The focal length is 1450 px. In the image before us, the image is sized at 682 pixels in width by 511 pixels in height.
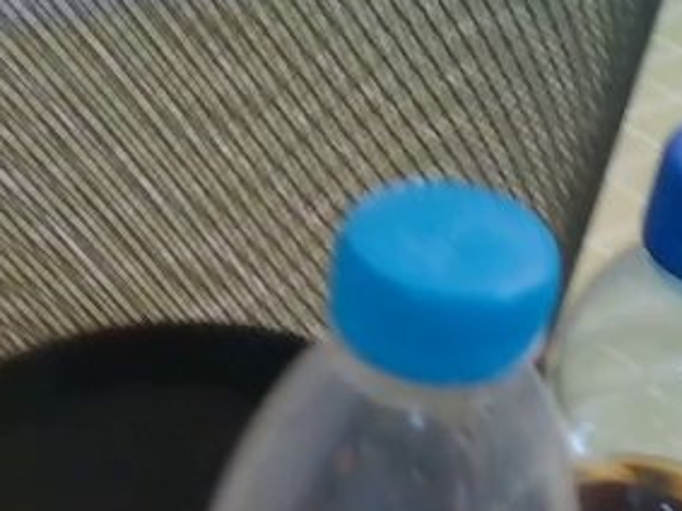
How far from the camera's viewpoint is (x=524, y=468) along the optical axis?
216 millimetres

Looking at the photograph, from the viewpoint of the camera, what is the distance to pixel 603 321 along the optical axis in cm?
28.5

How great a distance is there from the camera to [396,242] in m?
0.199

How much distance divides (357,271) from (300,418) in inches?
1.24

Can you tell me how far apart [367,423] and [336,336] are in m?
0.014

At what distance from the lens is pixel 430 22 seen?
0.272 metres

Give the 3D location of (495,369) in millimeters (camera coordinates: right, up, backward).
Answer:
(21, -16, -199)

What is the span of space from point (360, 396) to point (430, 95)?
0.322ft

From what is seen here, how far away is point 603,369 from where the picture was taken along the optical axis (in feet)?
0.937

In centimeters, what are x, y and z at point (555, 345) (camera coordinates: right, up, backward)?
(4.5, -1.9, -30.2)

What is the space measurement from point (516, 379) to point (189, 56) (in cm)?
10.3

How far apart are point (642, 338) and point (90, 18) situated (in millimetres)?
119

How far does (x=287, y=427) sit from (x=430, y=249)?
4.0 cm

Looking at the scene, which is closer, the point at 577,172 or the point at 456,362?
the point at 456,362

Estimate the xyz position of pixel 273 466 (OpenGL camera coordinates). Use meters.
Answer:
(-0.010, -0.032, -0.222)

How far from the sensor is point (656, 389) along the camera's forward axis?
277mm

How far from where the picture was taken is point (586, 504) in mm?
292

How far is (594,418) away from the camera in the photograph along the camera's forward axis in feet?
0.948

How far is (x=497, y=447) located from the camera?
0.212 metres
